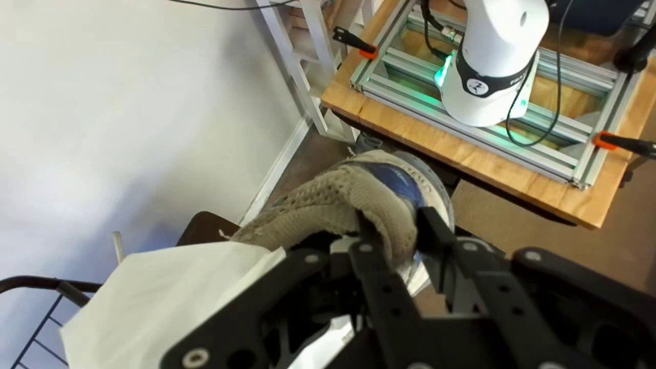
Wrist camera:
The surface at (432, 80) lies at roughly 77.1 centimeters from the camera.
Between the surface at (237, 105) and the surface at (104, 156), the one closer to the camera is the surface at (104, 156).
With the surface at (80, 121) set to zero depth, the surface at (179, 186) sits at 38.0 centimeters.
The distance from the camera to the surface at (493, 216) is 154.6 centimeters.
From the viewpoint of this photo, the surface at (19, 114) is 66.4 centimeters away.
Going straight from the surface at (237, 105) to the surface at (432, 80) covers 68.5 centimeters.
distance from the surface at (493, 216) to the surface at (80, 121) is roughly 143.7 centimeters
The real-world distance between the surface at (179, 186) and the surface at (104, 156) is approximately 30.3 centimeters.
